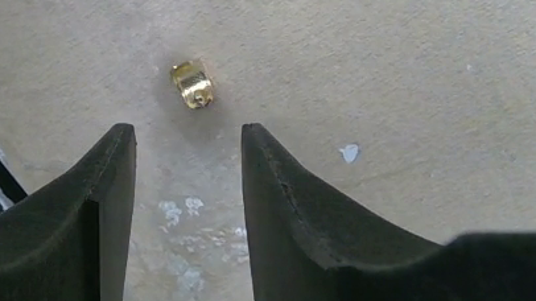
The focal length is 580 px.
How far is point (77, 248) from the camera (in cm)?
7.5
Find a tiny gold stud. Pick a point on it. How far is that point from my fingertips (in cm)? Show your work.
Where the fingertips would meet: pixel (186, 134), depth ≈ 15.0 cm
Tiny gold stud: pixel (188, 73), depth ≈ 16.7 cm
Forward = object depth - fingertip depth = 16.7 - 15.0 = 1.7 cm
Right of the fingertips ≈ 0.0 cm
Down from the fingertips ≈ -1.6 cm
Distance = sqrt(forward^2 + right^2 + down^2) = sqrt(1.7^2 + 0.0^2 + (-1.6)^2) = 2.3 cm
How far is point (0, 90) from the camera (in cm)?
18.1
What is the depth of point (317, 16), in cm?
15.7
